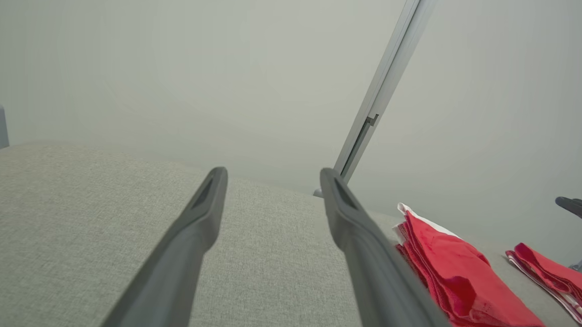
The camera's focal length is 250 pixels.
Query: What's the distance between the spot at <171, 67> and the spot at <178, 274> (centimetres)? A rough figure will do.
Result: It's about 68 cm.
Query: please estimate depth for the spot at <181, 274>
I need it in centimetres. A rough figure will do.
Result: Roughly 6 cm from the viewpoint.
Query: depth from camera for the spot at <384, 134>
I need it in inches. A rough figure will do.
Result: 28 in or so.
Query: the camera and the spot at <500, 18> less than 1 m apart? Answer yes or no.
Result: Yes
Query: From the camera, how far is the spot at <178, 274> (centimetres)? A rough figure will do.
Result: The depth is 6 cm.
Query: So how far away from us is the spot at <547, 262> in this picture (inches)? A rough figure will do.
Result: The depth is 17 in.
